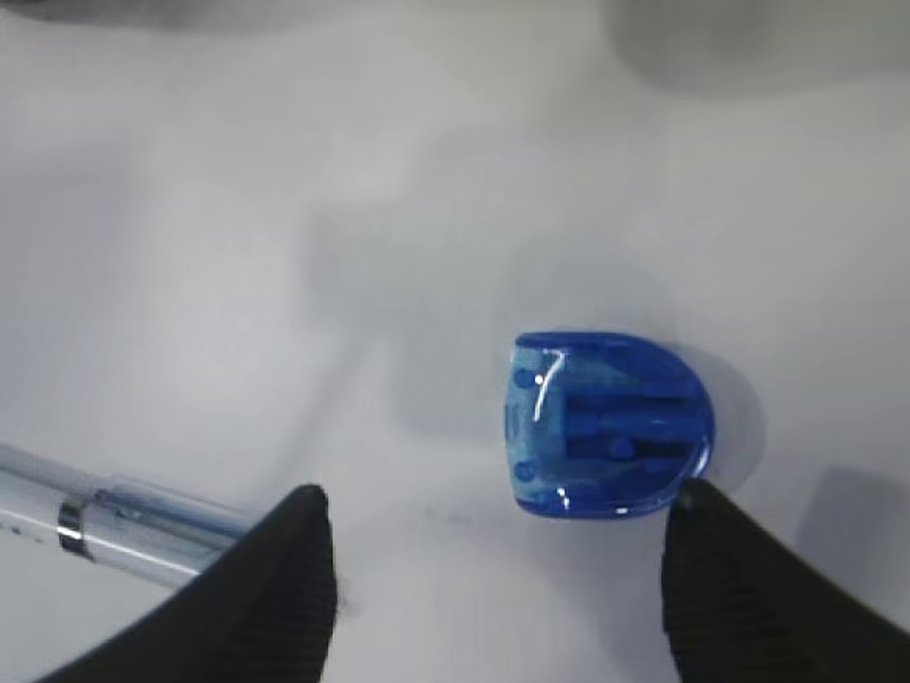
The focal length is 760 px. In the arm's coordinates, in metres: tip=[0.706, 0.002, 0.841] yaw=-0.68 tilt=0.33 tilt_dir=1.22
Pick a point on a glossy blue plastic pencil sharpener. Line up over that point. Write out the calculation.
Glossy blue plastic pencil sharpener: pixel (610, 420)
Spot straight below the gripper: (507, 452)
Gap right in the image ≈ 0.021 m
Gap up in the image ≈ 0.006 m
Image right, in the arm's axes = (cos(yaw), sin(yaw)) = (cos(-0.68), sin(-0.68)) = (0.778, -0.629)
Image up, in the arm's axes = (-sin(yaw), cos(yaw)) = (0.629, 0.778)
Move = gap right · image right + gap up · image up = 0.021 · (0.778, -0.629) + 0.006 · (0.629, 0.778) = (0.020, -0.009) m
Goal = tip + move = (0.706, 0.002) + (0.020, -0.009) = (0.726, -0.007) m
Distance to move = √(0.020² + (-0.009)²) = 0.022 m
Lined up before the move (within 0.02 m)? 0.022 ≥ 0.02, so no
